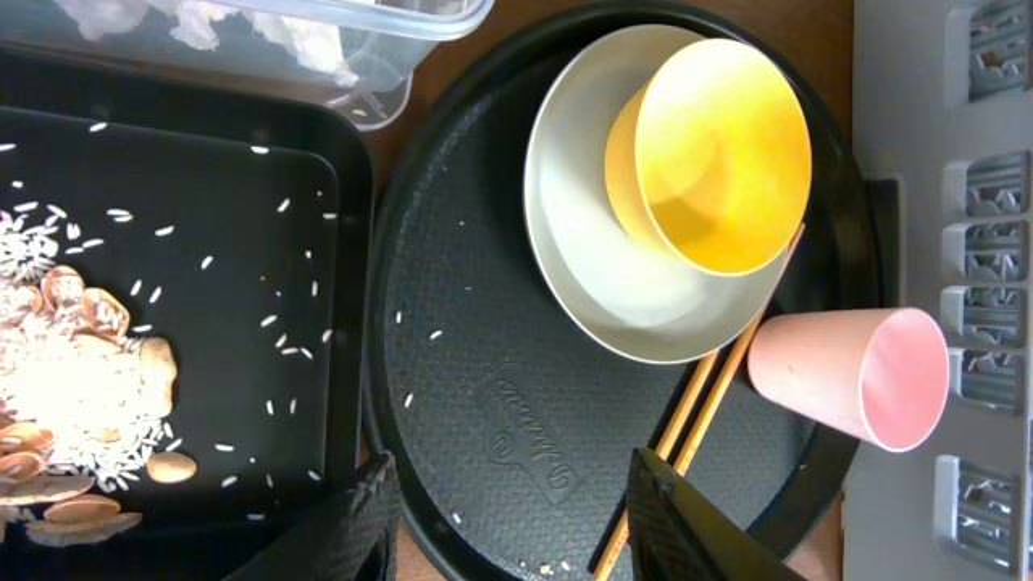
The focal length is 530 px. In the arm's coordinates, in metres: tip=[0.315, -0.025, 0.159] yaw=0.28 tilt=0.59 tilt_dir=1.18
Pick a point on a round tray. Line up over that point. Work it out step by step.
Round tray: at (483, 372)
Where the gripper would land: (380, 359)
Error right in the image ≈ 0.054 m
Error up in the image ≈ -0.009 m
Image right, in the arm's axes = (cos(yaw), sin(yaw)) = (cos(0.28), sin(0.28)) = (0.961, 0.276)
Image up, in the arm's axes = (-sin(yaw), cos(yaw)) = (-0.276, 0.961)
Move = error right * image right + error up * image up = 0.054 * (0.961, 0.276) + (-0.009) * (-0.276, 0.961) = (0.054, 0.006) m
Target = tip + move = (0.315, -0.025) + (0.054, 0.006) = (0.369, -0.019) m
Distance to move = sqrt(0.054^2 + 0.006^2) = 0.054 m
Lined up to begin with (within 0.02 m)? 0.054 >= 0.02, so no
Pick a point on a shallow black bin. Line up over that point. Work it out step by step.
Shallow black bin: at (242, 210)
Where the gripper would land: (380, 359)
Error right in the image ≈ -0.059 m
Error up in the image ≈ 0.067 m
Image right, in the arm's axes = (cos(yaw), sin(yaw)) = (cos(0.28), sin(0.28)) = (0.961, 0.276)
Image up, in the arm's axes = (-sin(yaw), cos(yaw)) = (-0.276, 0.961)
Move = error right * image right + error up * image up = -0.059 * (0.961, 0.276) + 0.067 * (-0.276, 0.961) = (-0.075, 0.048) m
Target = tip + move = (0.315, -0.025) + (-0.075, 0.048) = (0.240, 0.023) m
Distance to move = sqrt((-0.075)^2 + 0.048^2) = 0.089 m
Lined up to begin with (within 0.02 m)? 0.089 >= 0.02, so no
